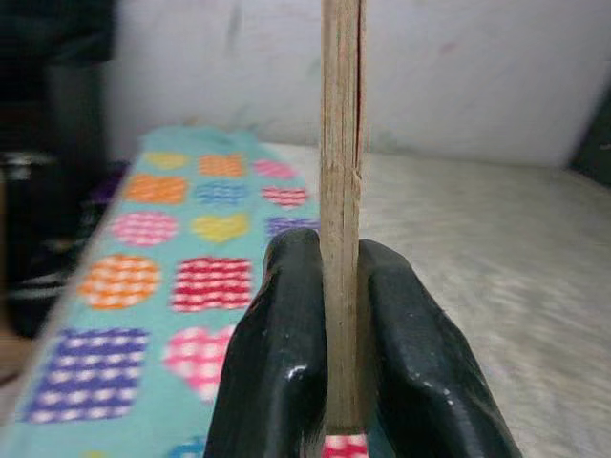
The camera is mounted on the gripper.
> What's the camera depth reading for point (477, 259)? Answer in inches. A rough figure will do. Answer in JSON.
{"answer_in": 36}
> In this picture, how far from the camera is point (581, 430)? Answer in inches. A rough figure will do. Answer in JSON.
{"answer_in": 22}
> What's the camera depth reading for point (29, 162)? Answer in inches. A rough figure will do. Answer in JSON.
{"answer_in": 38}
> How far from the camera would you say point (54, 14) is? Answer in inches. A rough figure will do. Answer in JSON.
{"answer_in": 32}
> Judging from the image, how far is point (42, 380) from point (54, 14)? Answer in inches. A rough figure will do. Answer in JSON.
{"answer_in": 30}
